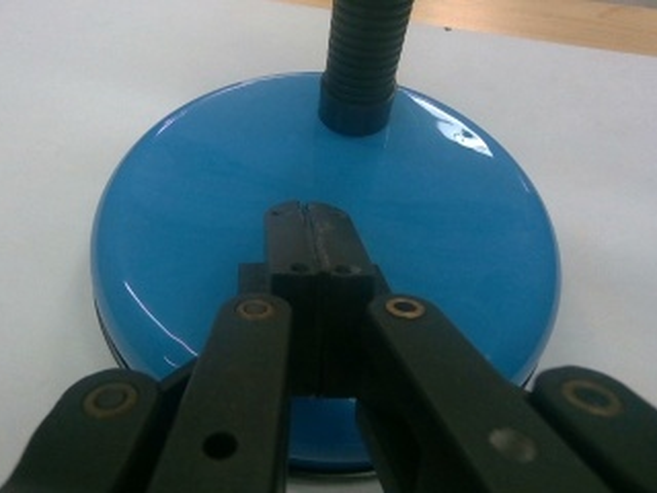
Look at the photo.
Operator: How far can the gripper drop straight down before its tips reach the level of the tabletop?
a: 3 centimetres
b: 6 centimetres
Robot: a: 3 centimetres
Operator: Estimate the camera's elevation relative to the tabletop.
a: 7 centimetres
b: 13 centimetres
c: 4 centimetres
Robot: b: 13 centimetres
